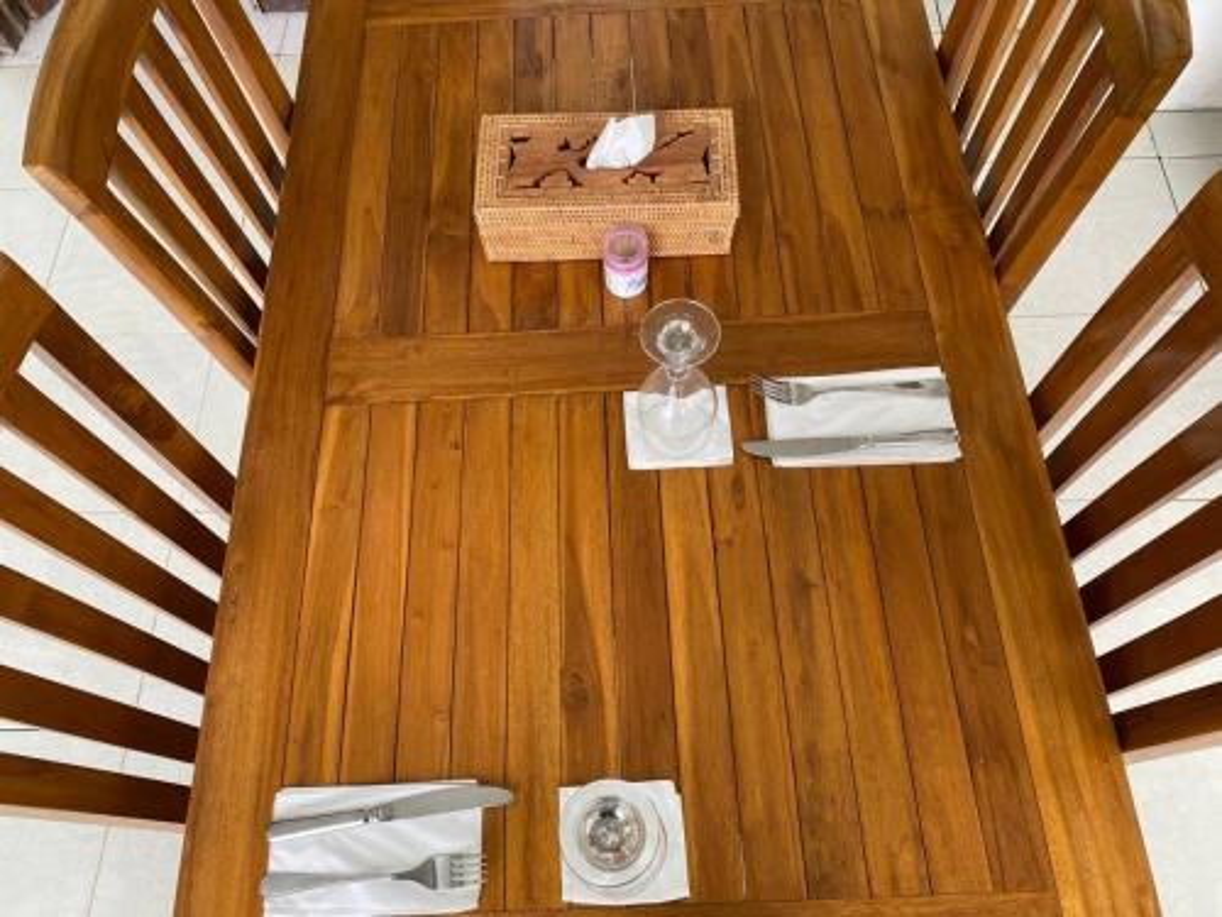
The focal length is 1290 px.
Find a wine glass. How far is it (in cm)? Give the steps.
Position in the image: (678, 377)
Edges: (675, 456), (680, 299)
Size in the image = √((680 − 675)² + (456 − 299)²) = 157 px
Real size ≈ 15.9 cm
Depth = focal length × real size / size in the image = 1290 × 15.9 / 157 = 130.6 cm
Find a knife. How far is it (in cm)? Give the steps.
Position in the image: (394, 810)
Edges: (267, 832), (512, 793)
Size in the image = √((512 − 267)² + (832 − 793)²) = 248 px
Real size ≈ 22.4 cm
Depth = focal length × real size / size in the image = 1290 × 22.4 / 248 = 116.5 cm
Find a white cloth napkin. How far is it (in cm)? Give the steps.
Position in the image: (863, 419)
Edges: (768, 421), (954, 419)
Size in the image = √((954 − 768)² + (421 − 419)²) = 186 px
Real size ≈ 19.0 cm
Depth = focal length × real size / size in the image = 1290 × 19.0 / 186 = 131.8 cm
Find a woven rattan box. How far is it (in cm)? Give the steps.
Position in the image: (595, 201)
Edges: (475, 191), (736, 182)
Size in the image = √((736 − 475)² + (191 − 182)²) = 261 px
Real size ≈ 27.7 cm
Depth = focal length × real size / size in the image = 1290 × 27.7 / 261 = 136.9 cm
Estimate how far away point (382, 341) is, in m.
1.396
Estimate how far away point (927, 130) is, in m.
1.488
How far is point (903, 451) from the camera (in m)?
1.295
